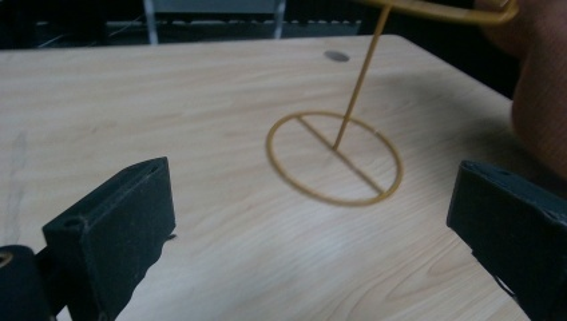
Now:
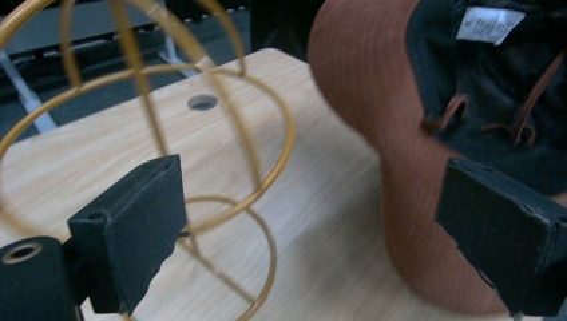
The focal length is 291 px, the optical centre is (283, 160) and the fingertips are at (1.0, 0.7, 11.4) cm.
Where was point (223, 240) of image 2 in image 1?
[356, 147]
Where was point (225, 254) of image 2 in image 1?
[357, 156]
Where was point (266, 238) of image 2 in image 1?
[393, 157]
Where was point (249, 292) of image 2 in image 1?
[379, 186]
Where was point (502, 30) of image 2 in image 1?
out of view
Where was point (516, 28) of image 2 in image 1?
out of view
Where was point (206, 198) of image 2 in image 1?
[340, 116]
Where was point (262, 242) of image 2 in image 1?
[389, 159]
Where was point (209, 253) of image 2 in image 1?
[343, 151]
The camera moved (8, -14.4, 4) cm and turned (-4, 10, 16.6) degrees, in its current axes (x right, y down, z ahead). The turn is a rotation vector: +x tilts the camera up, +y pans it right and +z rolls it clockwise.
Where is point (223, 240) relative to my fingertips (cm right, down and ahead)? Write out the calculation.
Match in image 1: (356, 147)
Lens distortion: small
Corrected for the turn = (356, 147) rotated by (4, -10, -16.6) degrees = (295, 115)
Disparity in y = 115 - 240 = -125 px
Pixels from centre = 115 - 160 = -45 px
Depth = (focal length * move down - pixels from centre * move ahead) / disparity = (291 * (-14.4) - (-45) * 4) / (-125) = (-4190.4 - (-180)) / (-125) = -4010.4 / (-125) = 32.1 cm
Right of the camera = (x - centre x) * depth / focal length = (223 - 283) * 32.1 / 291 = -6.6 cm
Down from the camera = (y - centre y) * depth / focal length = (240 - 160) * 32.1 / 291 = 8.8 cm
From the fingertips = (right, down, depth) - fingertips = (-6.6, 8.8, 32.1) - (1.0, 0.7, 11.4) = (-7.6, 8.1, 20.7) cm
Is that point where the fingertips would close? no
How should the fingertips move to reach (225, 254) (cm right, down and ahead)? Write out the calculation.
Match in image 1: (357, 156)
Lens distortion: small
Corrected for the turn = (357, 156) rotated by (4, -10, -16.6) degrees = (299, 123)
Disparity in y = 123 - 254 = -131 px
Pixels from centre = 123 - 160 = -37 px
Depth = (focal length * move down - pixels from centre * move ahead) / disparity = (291 * (-14.4) - (-37) * 4) / (-131) = (-4190.4 - (-148)) / (-131) = -4042.4 / (-131) = 30.9 cm
Right of the camera = (x - centre x) * depth / focal length = (225 - 283) * 30.9 / 291 = -6.2 cm
Down from the camera = (y - centre y) * depth / focal length = (254 - 160) * 30.9 / 291 = 10.0 cm
From the fingertips = (right, down, depth) - fingertips = (-6.2, 10.0, 30.9) - (1.0, 0.7, 11.4) = (-7.2, 9.3, 19.5) cm
Is that point where the fingertips would close? no
